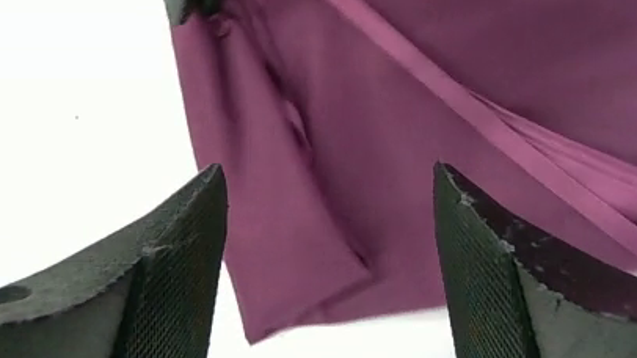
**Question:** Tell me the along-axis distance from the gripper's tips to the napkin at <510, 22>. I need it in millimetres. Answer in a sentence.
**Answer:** Projected onto the approach axis, the distance from the fingertips to the napkin at <510, 22> comes to 94 mm.

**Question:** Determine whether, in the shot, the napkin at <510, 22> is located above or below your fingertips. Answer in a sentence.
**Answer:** The napkin at <510, 22> appears above the fingertips in the shot.

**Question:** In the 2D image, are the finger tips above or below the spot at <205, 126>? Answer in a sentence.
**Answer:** In the 2D image, the finger tips are below the spot at <205, 126>.

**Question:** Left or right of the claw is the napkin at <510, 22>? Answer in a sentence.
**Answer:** Relative to the gripper, the napkin at <510, 22> is on the right.

